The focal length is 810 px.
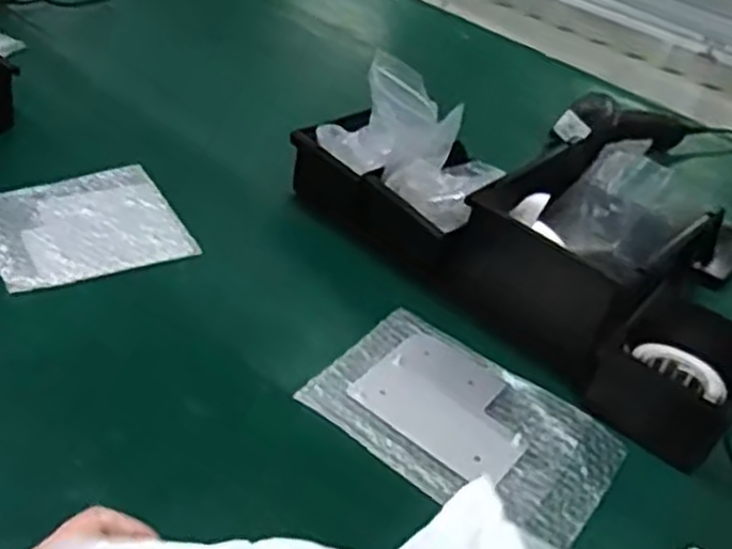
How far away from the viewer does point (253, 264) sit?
0.767 meters

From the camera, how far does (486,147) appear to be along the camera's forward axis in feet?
4.794

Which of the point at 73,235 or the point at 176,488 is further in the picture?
the point at 73,235

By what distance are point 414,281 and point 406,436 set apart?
7.34 inches

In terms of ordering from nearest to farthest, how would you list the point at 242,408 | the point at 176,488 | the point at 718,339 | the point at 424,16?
1. the point at 176,488
2. the point at 242,408
3. the point at 718,339
4. the point at 424,16

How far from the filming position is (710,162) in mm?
1098

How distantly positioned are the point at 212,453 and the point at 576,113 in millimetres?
666

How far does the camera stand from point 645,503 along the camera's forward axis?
643 mm

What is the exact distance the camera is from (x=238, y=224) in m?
0.820

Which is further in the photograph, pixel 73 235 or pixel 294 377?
pixel 73 235

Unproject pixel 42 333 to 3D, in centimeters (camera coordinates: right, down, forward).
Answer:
(-27.2, 5.0, 65.5)

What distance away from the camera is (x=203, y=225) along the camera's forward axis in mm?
807

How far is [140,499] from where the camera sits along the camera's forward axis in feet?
1.836

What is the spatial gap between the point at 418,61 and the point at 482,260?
0.756 m

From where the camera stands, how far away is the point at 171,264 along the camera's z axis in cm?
75.6

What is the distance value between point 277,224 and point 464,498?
0.476 metres

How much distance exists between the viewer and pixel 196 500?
562 mm

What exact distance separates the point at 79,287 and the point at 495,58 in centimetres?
94.6

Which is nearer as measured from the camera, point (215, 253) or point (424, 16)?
point (215, 253)

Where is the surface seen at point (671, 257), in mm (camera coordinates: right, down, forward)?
(262, -15, 747)

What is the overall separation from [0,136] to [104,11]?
346 millimetres

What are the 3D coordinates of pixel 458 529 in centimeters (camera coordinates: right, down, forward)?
(4.1, 11.7, 38.9)

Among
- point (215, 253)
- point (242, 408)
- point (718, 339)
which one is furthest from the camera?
point (215, 253)
